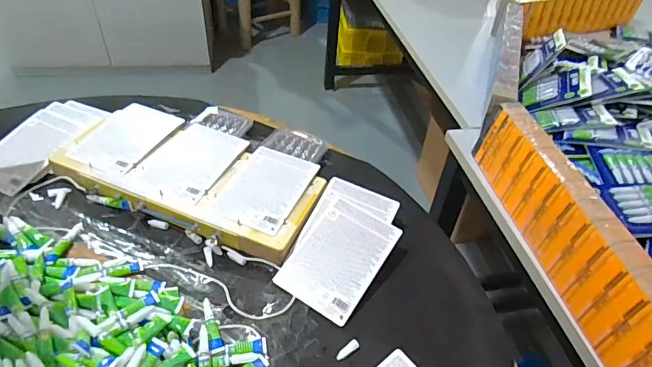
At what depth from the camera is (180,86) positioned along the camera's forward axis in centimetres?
245.4

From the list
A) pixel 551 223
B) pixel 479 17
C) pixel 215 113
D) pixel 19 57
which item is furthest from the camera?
pixel 19 57

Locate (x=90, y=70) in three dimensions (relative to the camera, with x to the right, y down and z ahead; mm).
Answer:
(-1294, -618, 2418)

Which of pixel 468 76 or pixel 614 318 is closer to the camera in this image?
pixel 614 318

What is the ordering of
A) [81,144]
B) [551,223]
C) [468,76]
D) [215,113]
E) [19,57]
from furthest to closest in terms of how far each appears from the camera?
[19,57] > [468,76] > [215,113] > [81,144] > [551,223]

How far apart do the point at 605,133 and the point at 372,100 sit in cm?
178.4

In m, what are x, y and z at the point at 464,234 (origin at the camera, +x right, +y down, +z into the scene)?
(0.518, 0.192, 1.644)

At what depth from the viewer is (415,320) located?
0.582 m

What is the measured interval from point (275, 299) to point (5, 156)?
1.728 ft

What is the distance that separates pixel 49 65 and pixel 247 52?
1.080 metres

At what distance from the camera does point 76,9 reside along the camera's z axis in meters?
2.173

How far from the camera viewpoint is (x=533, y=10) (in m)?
1.213

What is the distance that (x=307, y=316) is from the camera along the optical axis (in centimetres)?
58.2

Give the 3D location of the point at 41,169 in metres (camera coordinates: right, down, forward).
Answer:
(-0.469, -0.023, 0.725)

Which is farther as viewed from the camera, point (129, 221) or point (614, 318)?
point (129, 221)

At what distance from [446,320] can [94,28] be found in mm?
2352

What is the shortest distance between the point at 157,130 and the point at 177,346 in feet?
1.286

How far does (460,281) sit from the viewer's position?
62.4 centimetres

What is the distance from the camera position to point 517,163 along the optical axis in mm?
731

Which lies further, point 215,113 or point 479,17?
point 479,17

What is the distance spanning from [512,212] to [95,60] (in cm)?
237.4

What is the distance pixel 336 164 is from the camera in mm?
818

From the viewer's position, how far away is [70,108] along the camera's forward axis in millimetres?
831
